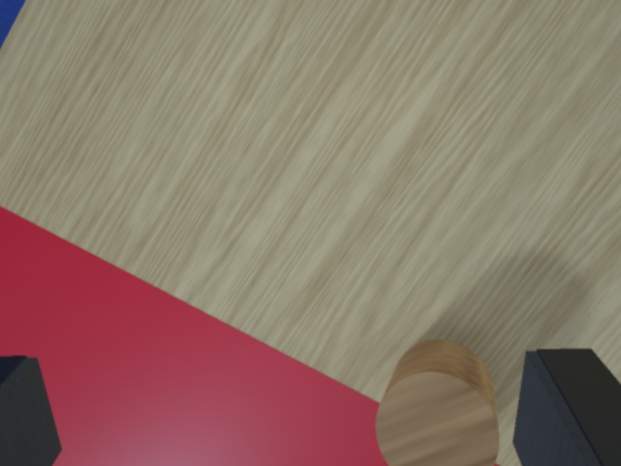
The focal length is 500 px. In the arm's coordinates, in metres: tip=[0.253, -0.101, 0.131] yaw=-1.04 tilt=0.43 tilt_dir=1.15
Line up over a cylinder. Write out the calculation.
Cylinder: pixel (439, 419)
Spot straight below the gripper: (395, 271)
Offset right in the picture ~ 0.020 m
Offset up in the picture ~ -0.043 m
Picture right, in the arm's axes = (cos(yaw), sin(yaw)) = (cos(-1.04), sin(-1.04)) = (0.506, -0.862)
Picture up, in the arm's axes = (-sin(yaw), cos(yaw)) = (0.862, 0.506)
Move = offset right * picture right + offset up * picture up = 0.020 * (0.506, -0.862) + (-0.043) * (0.862, 0.506) = (-0.027, -0.039) m
Target = tip + move = (0.253, -0.101) + (-0.027, -0.039) = (0.226, -0.140) m
Length of the move = sqrt((-0.027)**2 + (-0.039)**2) = 0.047 m
Lined up before the move (within 0.02 m)? 0.047 >= 0.02, so no
